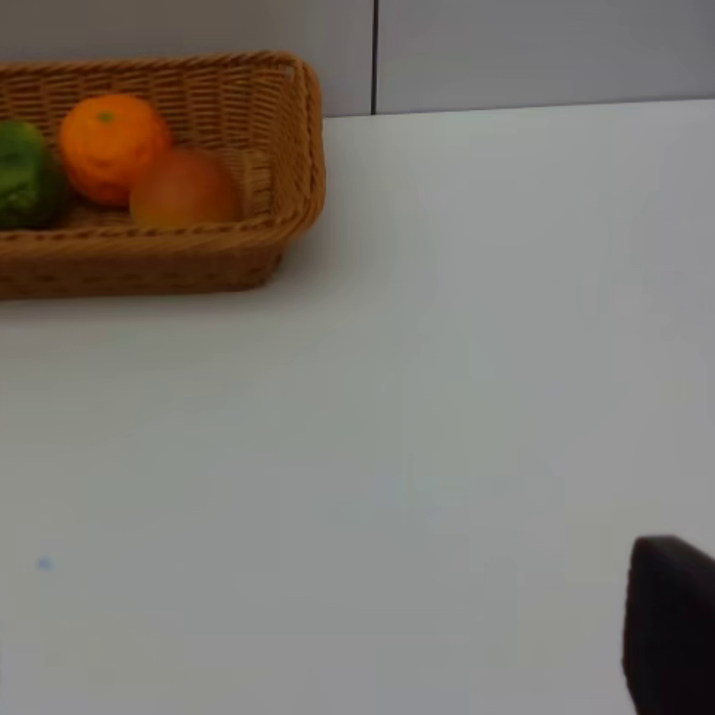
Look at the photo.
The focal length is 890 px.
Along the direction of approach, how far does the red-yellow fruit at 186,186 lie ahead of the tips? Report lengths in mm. I'd say 419 mm.
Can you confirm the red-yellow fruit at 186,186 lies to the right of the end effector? No.
